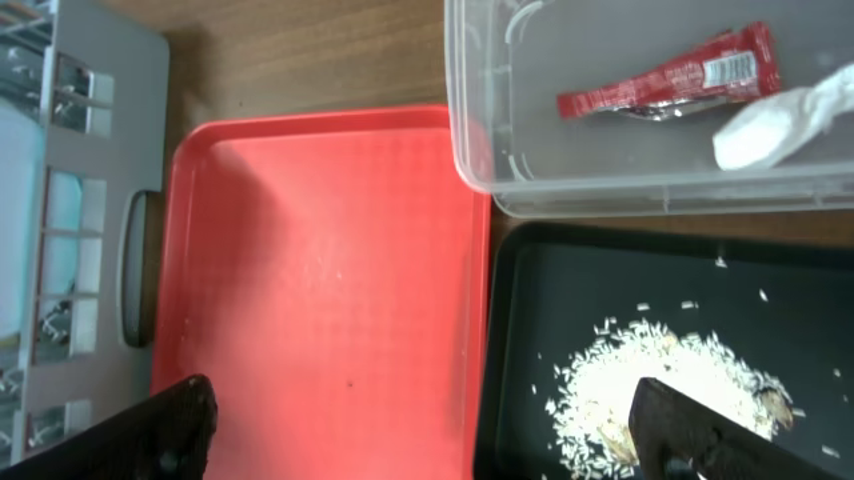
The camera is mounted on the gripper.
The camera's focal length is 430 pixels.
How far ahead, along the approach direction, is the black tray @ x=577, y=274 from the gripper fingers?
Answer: 19.4 cm more.
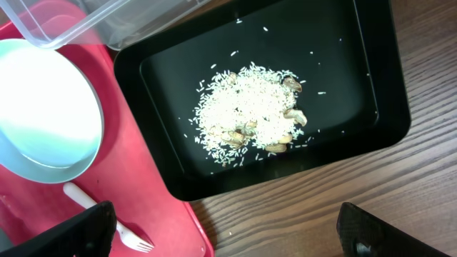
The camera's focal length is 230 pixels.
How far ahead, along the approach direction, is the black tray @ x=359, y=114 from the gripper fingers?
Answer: 17.7 cm more.
